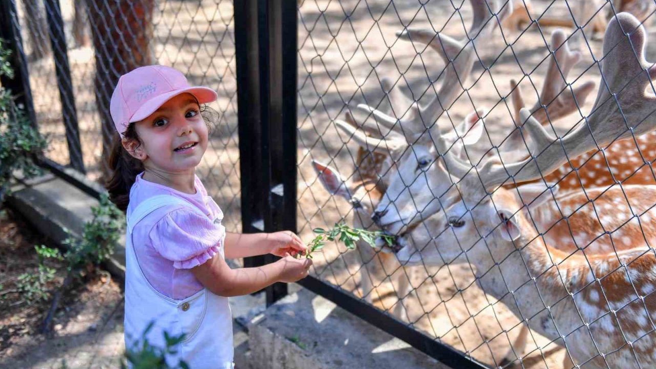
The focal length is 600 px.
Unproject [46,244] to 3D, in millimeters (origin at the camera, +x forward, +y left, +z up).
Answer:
(3647, 1705, -364)

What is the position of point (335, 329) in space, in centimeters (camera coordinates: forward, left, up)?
(264, -3, -64)

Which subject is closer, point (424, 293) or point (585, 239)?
point (585, 239)

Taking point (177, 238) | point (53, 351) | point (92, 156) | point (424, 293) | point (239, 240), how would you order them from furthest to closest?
point (92, 156)
point (424, 293)
point (53, 351)
point (239, 240)
point (177, 238)

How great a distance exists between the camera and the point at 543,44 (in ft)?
26.4

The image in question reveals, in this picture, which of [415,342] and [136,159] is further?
[415,342]

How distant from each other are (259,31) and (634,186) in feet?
5.72

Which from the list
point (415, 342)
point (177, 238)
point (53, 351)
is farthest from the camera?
point (53, 351)

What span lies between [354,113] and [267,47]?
10.5ft

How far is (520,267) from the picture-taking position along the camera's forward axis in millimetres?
2412

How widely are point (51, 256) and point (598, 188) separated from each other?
285cm

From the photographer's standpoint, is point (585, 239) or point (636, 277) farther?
point (585, 239)

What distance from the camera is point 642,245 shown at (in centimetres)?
257

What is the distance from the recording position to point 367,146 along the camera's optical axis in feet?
9.08

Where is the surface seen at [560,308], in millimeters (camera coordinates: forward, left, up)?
(2270, -879, -469)

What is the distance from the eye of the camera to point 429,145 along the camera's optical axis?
3.01 m

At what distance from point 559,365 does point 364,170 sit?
141 centimetres

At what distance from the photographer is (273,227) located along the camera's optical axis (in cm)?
268

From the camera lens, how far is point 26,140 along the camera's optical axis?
3553 mm

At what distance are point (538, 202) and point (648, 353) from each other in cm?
64

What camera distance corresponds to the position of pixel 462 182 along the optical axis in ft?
8.30

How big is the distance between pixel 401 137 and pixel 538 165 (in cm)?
119

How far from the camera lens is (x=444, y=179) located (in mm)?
2816
